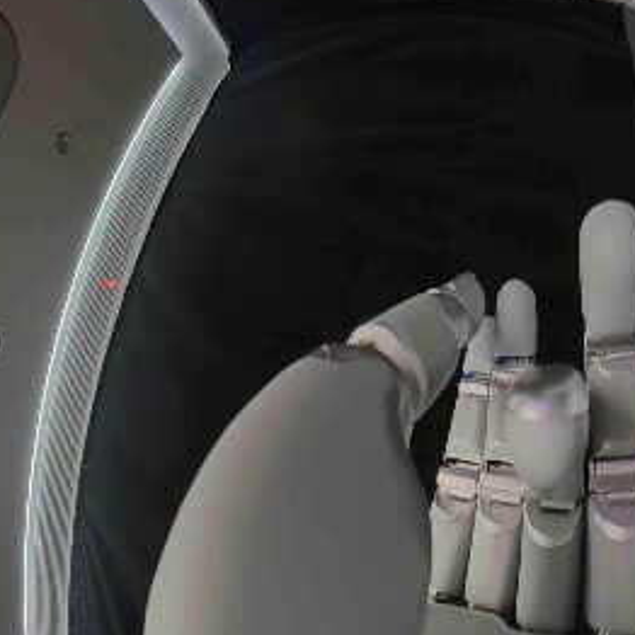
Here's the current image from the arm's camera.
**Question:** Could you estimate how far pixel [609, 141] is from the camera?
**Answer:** about 497mm

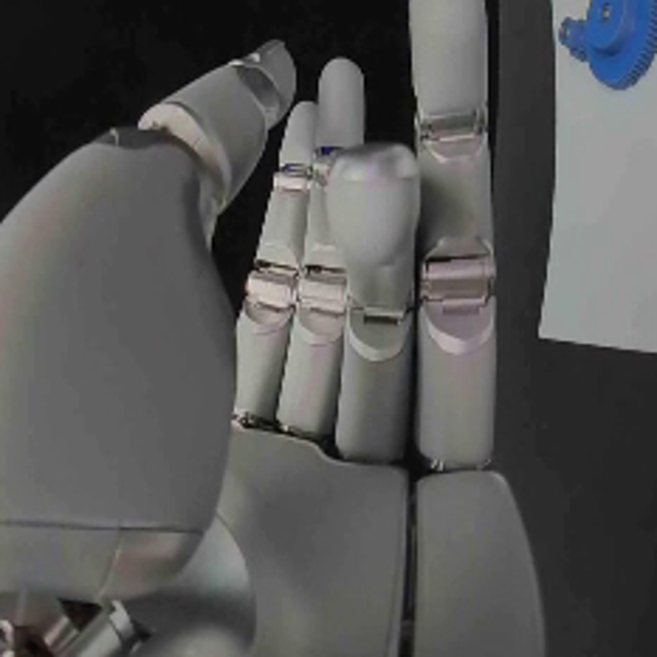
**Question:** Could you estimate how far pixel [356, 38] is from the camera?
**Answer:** about 531mm

